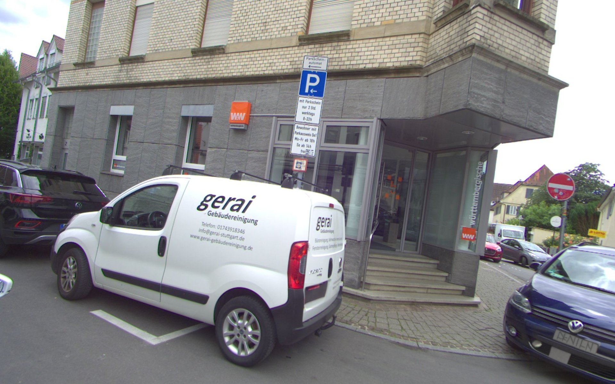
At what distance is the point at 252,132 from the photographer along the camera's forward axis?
6933mm

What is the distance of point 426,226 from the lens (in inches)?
297

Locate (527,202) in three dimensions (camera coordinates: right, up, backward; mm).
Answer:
(32470, -256, -47013)

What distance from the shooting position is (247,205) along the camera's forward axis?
3.15 metres

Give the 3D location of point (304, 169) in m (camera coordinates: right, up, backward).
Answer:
(-0.25, 1.60, -16.81)

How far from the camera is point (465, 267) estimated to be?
21.4 ft

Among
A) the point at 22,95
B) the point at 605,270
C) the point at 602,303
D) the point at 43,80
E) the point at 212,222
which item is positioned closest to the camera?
the point at 212,222

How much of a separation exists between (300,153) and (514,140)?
3.91 m

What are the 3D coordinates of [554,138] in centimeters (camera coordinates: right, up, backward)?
(409, 100, -525)

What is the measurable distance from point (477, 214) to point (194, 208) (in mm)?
6564

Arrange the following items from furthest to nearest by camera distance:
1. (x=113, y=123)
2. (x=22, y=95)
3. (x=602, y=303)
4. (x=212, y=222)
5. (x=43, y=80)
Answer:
(x=22, y=95), (x=43, y=80), (x=113, y=123), (x=602, y=303), (x=212, y=222)

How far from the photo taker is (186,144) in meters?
8.21

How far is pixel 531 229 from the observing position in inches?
1457

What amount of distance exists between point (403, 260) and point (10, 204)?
6.90 m

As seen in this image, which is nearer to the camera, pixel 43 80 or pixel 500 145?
pixel 500 145

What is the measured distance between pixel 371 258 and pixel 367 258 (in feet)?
2.47

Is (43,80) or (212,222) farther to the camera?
(43,80)

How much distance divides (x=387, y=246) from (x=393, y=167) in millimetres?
4844

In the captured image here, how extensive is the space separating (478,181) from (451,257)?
1612mm

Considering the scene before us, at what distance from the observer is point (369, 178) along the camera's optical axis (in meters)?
5.61

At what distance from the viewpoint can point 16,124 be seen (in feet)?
92.8

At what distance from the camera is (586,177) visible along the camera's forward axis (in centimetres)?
4044

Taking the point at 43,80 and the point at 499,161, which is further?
the point at 43,80
